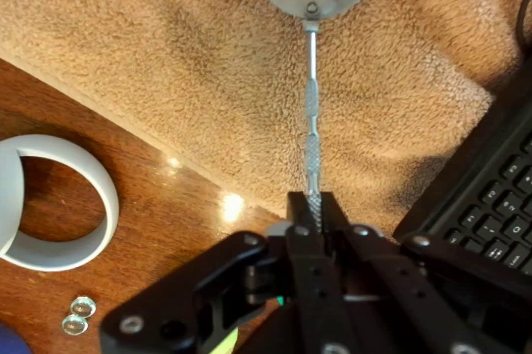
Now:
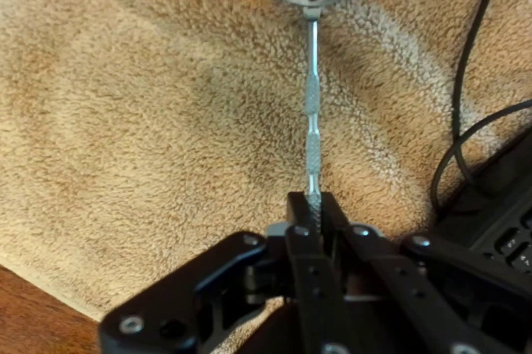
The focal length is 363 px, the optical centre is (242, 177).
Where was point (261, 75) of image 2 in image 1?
out of view
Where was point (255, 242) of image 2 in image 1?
on the gripper
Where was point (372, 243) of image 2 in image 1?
on the gripper
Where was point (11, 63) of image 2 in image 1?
out of view
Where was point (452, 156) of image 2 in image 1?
out of view
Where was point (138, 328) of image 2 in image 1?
on the gripper
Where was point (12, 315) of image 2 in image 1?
[157, 203]
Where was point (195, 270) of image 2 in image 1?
on the gripper
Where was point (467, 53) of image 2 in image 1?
out of view
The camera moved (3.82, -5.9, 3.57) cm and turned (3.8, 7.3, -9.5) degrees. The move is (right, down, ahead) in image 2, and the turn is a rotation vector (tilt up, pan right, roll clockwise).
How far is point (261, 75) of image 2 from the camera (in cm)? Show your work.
Match in image 1: out of view, so can't triangulate
Estimated depth ≈ 17.8 cm
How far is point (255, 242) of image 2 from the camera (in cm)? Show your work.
Match in image 1: it moves with the camera, so can't triangulate
Estimated depth ≈ 11.8 cm
